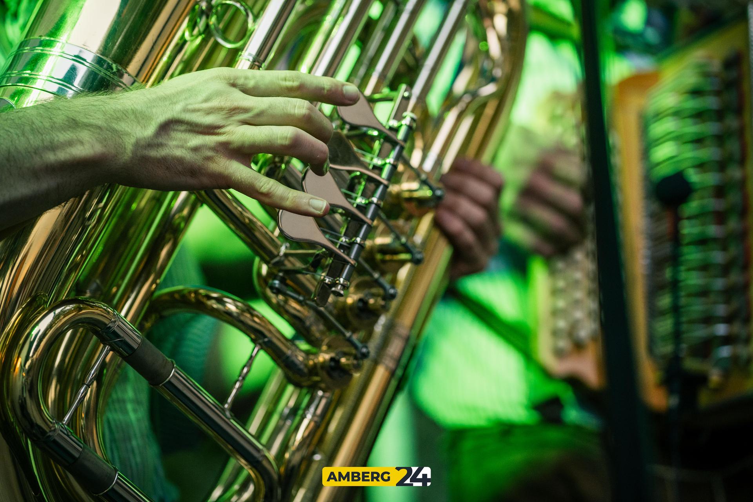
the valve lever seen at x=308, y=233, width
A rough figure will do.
25 millimeters
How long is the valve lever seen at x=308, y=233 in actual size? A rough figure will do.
93 millimeters
